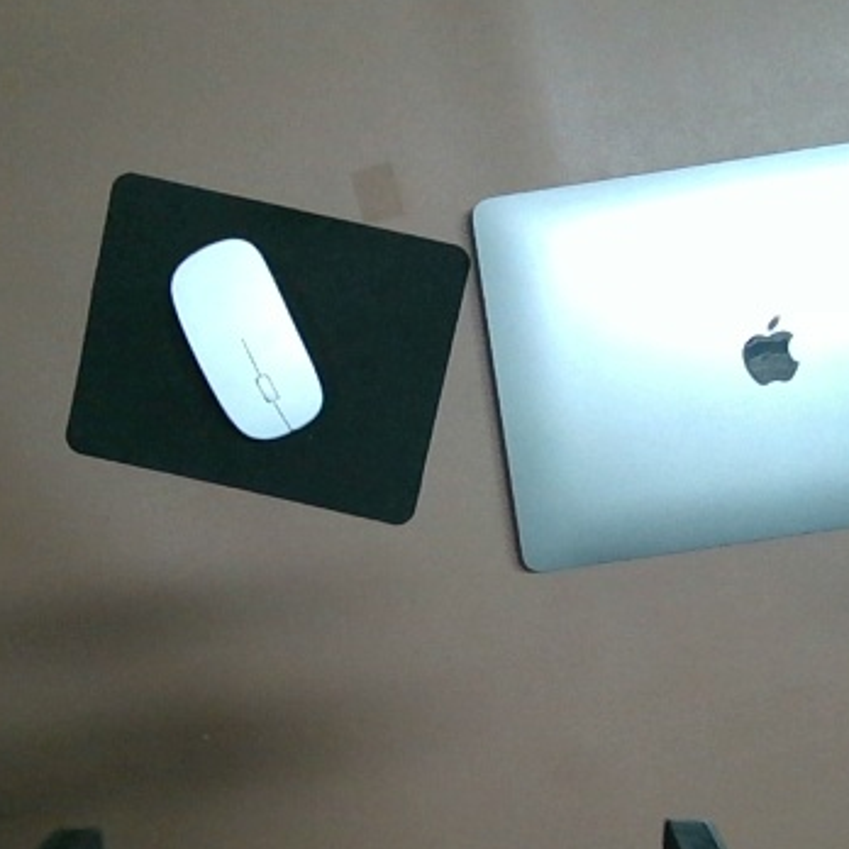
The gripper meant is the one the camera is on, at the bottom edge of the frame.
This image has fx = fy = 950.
wrist-cam end effector alignment to the laptop = right 191 mm, up 110 mm
fingertip plane to the laptop = 373 mm
